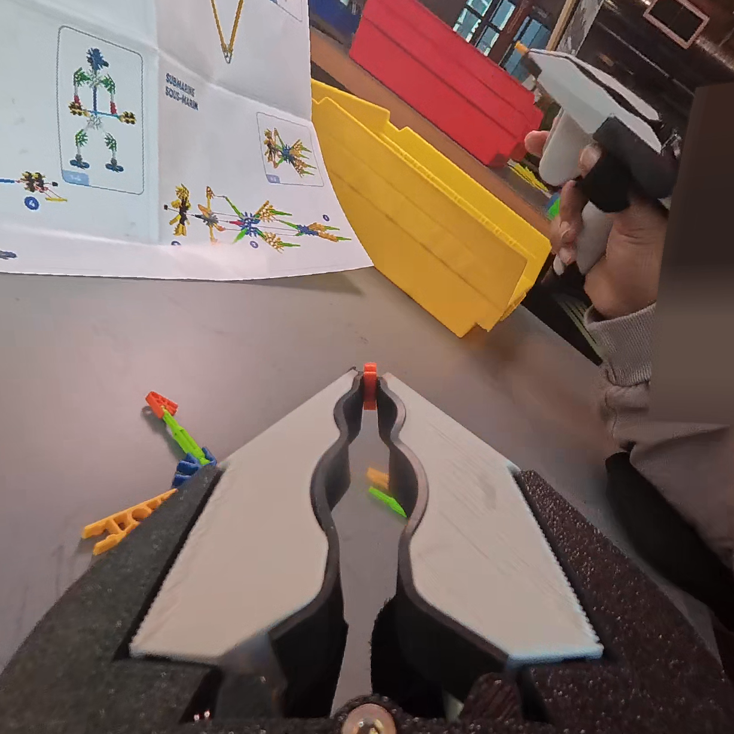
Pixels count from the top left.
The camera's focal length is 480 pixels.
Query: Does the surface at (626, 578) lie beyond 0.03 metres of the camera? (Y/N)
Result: Y.
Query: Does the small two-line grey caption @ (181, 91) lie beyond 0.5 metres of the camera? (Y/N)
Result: N.
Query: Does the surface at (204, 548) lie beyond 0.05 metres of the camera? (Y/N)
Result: Y.
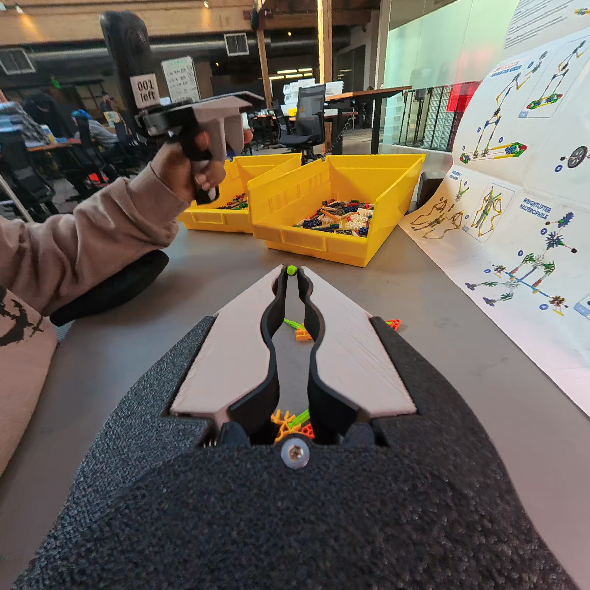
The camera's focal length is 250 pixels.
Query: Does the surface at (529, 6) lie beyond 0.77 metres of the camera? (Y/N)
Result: N.
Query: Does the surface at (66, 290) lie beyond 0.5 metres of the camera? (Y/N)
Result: N.
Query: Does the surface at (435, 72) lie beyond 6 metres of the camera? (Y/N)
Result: N.
